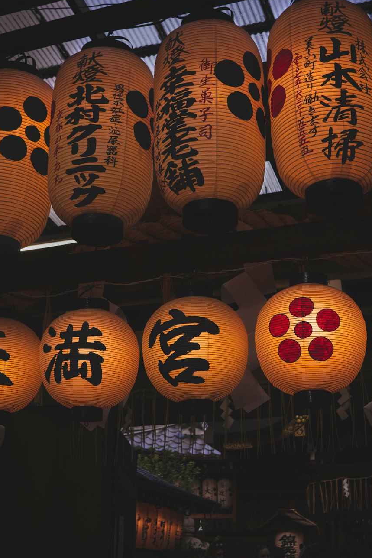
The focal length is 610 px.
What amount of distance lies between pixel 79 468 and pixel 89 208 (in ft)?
18.9

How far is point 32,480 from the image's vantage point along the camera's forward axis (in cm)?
820

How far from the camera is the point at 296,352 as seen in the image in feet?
12.8

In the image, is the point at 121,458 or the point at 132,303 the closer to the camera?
the point at 132,303

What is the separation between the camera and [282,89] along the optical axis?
356 centimetres

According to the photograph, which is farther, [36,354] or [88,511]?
[88,511]

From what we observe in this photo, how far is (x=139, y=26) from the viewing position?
14.2ft

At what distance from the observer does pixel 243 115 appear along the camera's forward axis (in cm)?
355

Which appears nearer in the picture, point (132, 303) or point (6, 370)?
point (6, 370)

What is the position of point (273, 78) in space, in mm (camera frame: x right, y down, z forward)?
(536, -1237, 3720)

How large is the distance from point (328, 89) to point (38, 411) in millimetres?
6441

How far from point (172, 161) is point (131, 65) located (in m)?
0.96

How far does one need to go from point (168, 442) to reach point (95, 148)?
3.83 meters

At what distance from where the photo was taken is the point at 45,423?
8519mm

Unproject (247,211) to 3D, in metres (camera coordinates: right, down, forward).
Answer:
(0.54, -0.59, 5.27)

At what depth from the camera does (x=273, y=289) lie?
5.22 m

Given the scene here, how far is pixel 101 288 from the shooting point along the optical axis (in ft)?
17.0

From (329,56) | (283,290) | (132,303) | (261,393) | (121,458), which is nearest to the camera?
(329,56)

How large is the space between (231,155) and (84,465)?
6175 millimetres

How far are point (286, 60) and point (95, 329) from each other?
86.1 inches

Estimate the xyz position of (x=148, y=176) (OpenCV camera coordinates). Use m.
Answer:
(-0.24, -0.65, 3.88)

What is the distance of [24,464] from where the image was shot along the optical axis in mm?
8249

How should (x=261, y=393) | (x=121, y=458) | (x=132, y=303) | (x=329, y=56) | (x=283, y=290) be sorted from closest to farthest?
(x=329, y=56) → (x=283, y=290) → (x=261, y=393) → (x=132, y=303) → (x=121, y=458)
